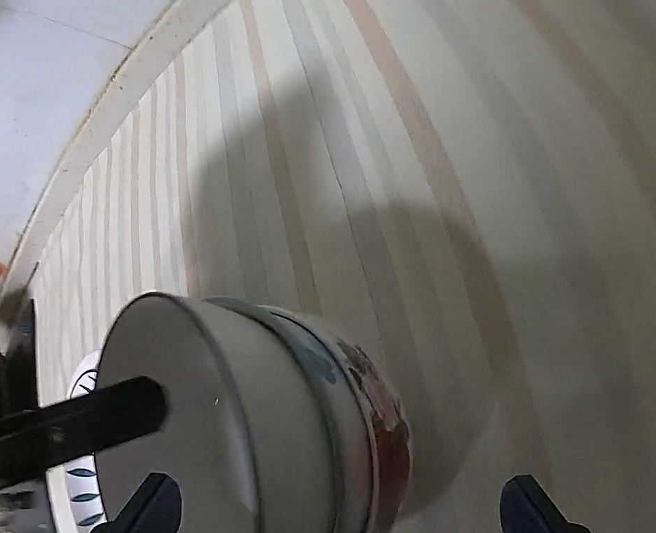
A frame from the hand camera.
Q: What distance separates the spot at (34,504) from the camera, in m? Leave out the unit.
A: 0.526
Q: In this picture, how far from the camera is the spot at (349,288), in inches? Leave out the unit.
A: 8.1
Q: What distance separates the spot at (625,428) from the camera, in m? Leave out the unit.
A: 0.119
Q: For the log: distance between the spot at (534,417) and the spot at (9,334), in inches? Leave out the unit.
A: 38.0
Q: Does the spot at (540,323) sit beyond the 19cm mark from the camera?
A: no
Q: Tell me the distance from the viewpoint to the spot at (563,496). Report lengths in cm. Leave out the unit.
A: 12.6
